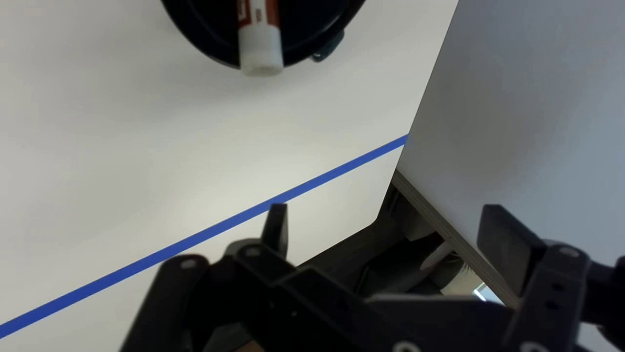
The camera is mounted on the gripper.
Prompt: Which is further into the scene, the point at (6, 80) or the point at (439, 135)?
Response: The point at (439, 135).

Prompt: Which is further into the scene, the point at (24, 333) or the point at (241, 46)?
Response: The point at (24, 333).

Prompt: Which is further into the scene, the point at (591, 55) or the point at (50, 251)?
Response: The point at (591, 55).

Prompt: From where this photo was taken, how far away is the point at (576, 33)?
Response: 85.5 centimetres.

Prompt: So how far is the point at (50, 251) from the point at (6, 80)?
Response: 16.9 centimetres.

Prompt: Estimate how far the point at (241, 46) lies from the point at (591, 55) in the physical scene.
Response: 100.5 centimetres.

